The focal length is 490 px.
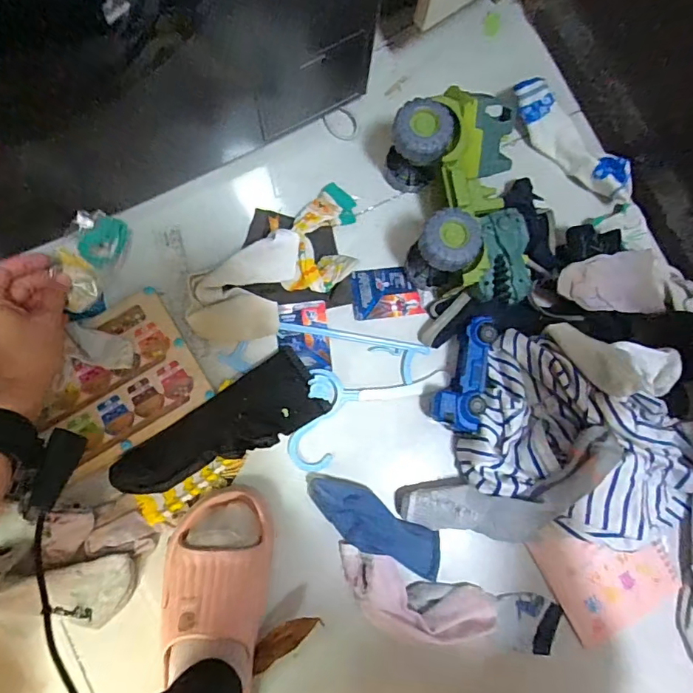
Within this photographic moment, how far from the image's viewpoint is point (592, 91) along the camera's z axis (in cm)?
59.8

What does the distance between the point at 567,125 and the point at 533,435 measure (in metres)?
0.378

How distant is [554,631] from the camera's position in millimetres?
540

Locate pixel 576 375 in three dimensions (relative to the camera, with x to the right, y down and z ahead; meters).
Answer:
(0.239, 0.030, 0.513)

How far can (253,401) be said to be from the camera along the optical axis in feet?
1.758

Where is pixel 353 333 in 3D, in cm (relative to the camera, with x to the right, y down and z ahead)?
(0.8, -1.5, 56.9)

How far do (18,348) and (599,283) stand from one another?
1.886 feet

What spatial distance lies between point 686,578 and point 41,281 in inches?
29.30

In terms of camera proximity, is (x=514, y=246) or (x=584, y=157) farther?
(x=584, y=157)

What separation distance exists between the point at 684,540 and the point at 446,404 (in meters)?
0.318

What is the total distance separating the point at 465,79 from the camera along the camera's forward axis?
24.68 inches

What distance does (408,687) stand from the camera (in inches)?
20.42

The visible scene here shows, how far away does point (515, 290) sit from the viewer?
52.6cm

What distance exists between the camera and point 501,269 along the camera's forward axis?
0.522 metres

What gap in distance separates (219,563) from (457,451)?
0.907 ft

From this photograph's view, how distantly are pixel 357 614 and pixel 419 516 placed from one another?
0.389ft

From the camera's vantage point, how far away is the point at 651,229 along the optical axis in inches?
23.25

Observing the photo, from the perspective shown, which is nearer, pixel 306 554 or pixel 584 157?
pixel 306 554

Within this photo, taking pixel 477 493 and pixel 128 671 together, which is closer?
pixel 477 493

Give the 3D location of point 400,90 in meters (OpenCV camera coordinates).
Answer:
(0.068, -0.320, 0.617)

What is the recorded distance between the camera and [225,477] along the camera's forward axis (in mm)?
541
